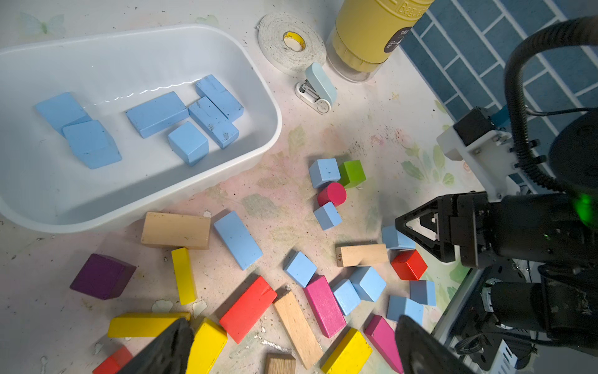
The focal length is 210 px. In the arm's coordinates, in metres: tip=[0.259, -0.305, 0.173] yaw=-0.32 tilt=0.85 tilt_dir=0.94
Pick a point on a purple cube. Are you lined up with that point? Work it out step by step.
Purple cube: pixel (104, 274)
Spot straight below the gripper: (247, 295)
Gap right in the image ≈ -0.126 m
Gap up in the image ≈ 0.019 m
Image right, in the arm's axes = (cos(yaw), sin(yaw)) = (cos(-0.32), sin(-0.32)) = (0.949, -0.315)
Image up, in the arm's axes = (-sin(yaw), cos(yaw)) = (0.315, 0.949)
Move = gap right × image right + gap up × image up = -0.126 × (0.949, -0.315) + 0.019 × (0.315, 0.949) = (-0.114, 0.058) m
New position = tip + move = (0.259, -0.305) + (-0.114, 0.058) = (0.145, -0.247) m
Distance to move = √((-0.114)² + 0.058²) = 0.128 m
Lined up (within 0.02 m)? 0.128 ≥ 0.02, so no
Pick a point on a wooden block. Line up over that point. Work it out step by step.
Wooden block: pixel (169, 230)
Spot straight below the gripper: (247, 295)
Gap right in the image ≈ -0.082 m
Gap up in the image ≈ 0.058 m
Image right, in the arm's axes = (cos(yaw), sin(yaw)) = (cos(-0.32), sin(-0.32)) = (0.949, -0.315)
Image up, in the arm's axes = (-sin(yaw), cos(yaw)) = (0.315, 0.949)
Move = gap right × image right + gap up × image up = -0.082 × (0.949, -0.315) + 0.058 × (0.315, 0.949) = (-0.060, 0.081) m
New position = tip + move = (0.259, -0.305) + (-0.060, 0.081) = (0.199, -0.224) m
Distance to move = √((-0.060)² + 0.081²) = 0.101 m
Lined up before the move (within 0.02 m)? 0.101 ≥ 0.02, so no
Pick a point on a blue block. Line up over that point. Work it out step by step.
Blue block: pixel (229, 226)
Spot straight below the gripper: (247, 295)
Gap right in the image ≈ -0.025 m
Gap up in the image ≈ 0.068 m
Image right, in the arm's axes = (cos(yaw), sin(yaw)) = (cos(-0.32), sin(-0.32)) = (0.949, -0.315)
Image up, in the arm's axes = (-sin(yaw), cos(yaw)) = (0.315, 0.949)
Move = gap right × image right + gap up × image up = -0.025 × (0.949, -0.315) + 0.068 × (0.315, 0.949) = (-0.002, 0.072) m
New position = tip + move = (0.259, -0.305) + (-0.002, 0.072) = (0.257, -0.233) m
Distance to move = √((-0.002)² + 0.072²) = 0.072 m
Lined up before the move (within 0.02 m)? 0.072 ≥ 0.02, so no
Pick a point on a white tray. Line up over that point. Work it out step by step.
White tray: pixel (117, 69)
Spot straight below the gripper: (247, 295)
Gap right in the image ≈ -0.156 m
Gap up in the image ≈ 0.217 m
Image right, in the arm's axes = (cos(yaw), sin(yaw)) = (cos(-0.32), sin(-0.32)) = (0.949, -0.315)
Image up, in the arm's axes = (-sin(yaw), cos(yaw)) = (0.315, 0.949)
Move = gap right × image right + gap up × image up = -0.156 × (0.949, -0.315) + 0.217 × (0.315, 0.949) = (-0.080, 0.255) m
New position = tip + move = (0.259, -0.305) + (-0.080, 0.255) = (0.179, -0.050) m
Distance to move = √((-0.080)² + 0.255²) = 0.267 m
Lined up before the move (within 0.02 m)? 0.267 ≥ 0.02, so no
